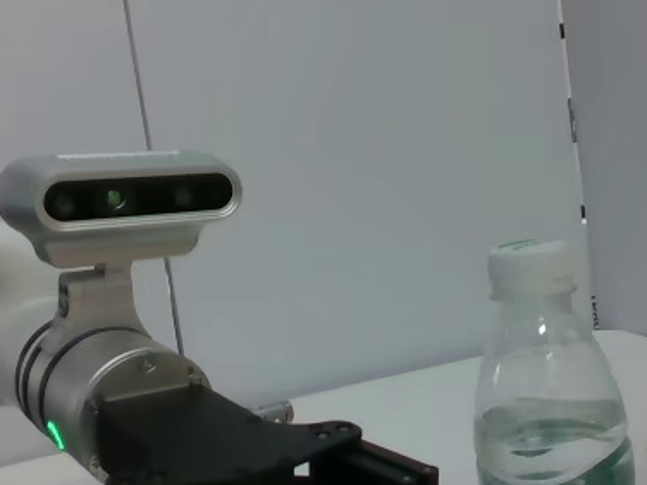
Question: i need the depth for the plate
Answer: Plate not found

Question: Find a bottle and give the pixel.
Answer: [560, 461]

